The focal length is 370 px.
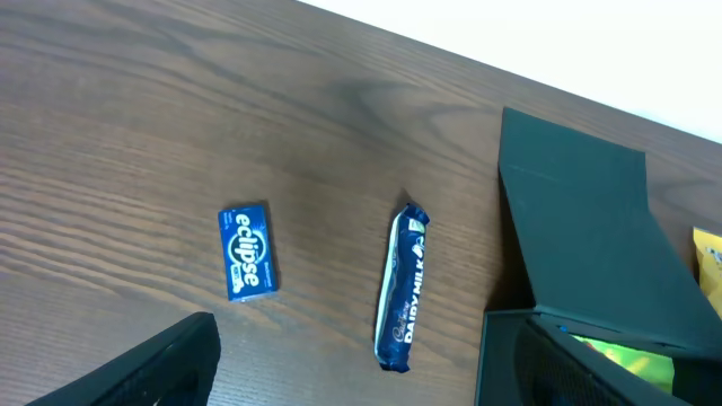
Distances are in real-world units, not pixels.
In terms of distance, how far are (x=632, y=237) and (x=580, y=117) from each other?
6.47 inches

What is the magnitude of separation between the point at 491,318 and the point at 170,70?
0.398m

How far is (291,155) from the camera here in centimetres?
36.4

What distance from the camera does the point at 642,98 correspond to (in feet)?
1.505

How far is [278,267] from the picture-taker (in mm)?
331

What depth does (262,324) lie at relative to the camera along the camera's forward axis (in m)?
0.315

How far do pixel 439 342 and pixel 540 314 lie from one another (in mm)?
98

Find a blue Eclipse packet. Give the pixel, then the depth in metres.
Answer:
(247,252), 0.307 metres

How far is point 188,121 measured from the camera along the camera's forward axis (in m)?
0.353

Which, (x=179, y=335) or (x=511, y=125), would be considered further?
(x=511, y=125)

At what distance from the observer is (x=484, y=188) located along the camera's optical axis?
401 mm

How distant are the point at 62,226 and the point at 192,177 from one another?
0.109 metres

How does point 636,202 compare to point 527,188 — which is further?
point 636,202

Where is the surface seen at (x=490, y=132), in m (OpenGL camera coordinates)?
(0.146, 0.082, -0.424)

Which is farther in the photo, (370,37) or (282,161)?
(370,37)

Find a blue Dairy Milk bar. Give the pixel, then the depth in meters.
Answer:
(403, 287), 0.325 meters

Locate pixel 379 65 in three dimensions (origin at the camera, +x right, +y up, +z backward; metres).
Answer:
(0.018, 0.157, -0.418)

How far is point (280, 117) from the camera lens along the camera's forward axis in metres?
0.374

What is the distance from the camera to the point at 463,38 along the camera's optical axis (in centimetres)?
42.9
